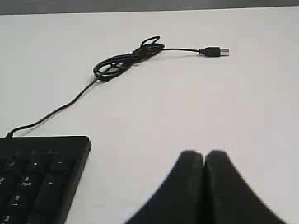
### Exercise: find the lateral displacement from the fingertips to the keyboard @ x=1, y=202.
13.9 cm left

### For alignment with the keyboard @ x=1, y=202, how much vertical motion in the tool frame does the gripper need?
10.5 cm down

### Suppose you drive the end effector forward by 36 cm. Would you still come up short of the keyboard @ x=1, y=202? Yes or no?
no

